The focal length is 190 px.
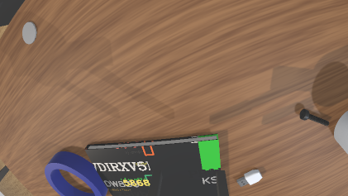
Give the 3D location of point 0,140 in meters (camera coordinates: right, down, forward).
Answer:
(-0.334, 0.069, 0.244)

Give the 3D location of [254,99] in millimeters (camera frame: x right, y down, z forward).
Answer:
(75, 1, 164)

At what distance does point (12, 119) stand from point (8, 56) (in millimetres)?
99

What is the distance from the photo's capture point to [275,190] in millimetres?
214

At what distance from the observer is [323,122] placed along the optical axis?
0.15m

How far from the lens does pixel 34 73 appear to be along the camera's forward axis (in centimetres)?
17.9

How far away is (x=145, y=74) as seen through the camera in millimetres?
167

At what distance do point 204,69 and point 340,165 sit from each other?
0.25 meters

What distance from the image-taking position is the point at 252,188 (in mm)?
214

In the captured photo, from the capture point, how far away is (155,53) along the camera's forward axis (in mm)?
158

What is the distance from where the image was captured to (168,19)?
0.14m

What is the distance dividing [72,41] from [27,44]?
0.07 meters

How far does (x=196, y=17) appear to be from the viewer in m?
0.14

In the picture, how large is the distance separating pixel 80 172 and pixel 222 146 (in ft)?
0.57

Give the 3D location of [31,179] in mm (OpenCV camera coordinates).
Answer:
(-290, 150, 276)

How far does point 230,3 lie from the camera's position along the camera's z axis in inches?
5.25

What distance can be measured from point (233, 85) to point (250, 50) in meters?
0.04

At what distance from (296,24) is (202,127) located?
133 mm
